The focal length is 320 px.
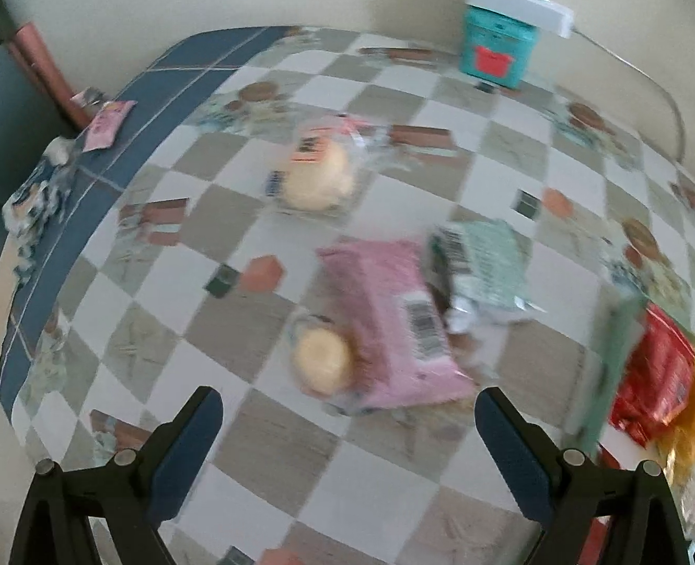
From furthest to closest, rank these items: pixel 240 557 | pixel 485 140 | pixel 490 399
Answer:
pixel 485 140 > pixel 240 557 > pixel 490 399

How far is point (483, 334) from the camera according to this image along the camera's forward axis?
0.193 m

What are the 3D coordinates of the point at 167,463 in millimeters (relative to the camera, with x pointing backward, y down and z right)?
(-63, 45, -46)

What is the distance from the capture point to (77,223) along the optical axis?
0.274 metres

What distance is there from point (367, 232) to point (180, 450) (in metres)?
0.188

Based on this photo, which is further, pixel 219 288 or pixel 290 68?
pixel 290 68

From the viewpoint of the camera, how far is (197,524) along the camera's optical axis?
6.09 inches

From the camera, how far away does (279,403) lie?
18.8cm

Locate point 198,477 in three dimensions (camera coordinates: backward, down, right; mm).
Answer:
(-170, 129, -101)

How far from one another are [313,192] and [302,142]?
0.042 meters

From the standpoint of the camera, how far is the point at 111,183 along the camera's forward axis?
29.0cm

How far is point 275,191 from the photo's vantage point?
0.219 meters

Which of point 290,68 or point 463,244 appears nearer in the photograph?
point 463,244

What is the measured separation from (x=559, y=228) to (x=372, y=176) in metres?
0.160

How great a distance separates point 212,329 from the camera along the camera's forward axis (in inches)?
8.29

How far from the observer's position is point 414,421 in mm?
177

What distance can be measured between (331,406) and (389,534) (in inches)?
3.61

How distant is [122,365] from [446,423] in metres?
0.244

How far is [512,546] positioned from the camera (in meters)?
0.134

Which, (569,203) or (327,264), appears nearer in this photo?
(327,264)

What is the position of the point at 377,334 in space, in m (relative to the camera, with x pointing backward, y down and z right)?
(-0.164, 0.027, 0.016)

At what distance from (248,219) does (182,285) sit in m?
0.074

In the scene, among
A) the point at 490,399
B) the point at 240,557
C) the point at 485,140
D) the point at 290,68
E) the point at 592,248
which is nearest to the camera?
the point at 490,399
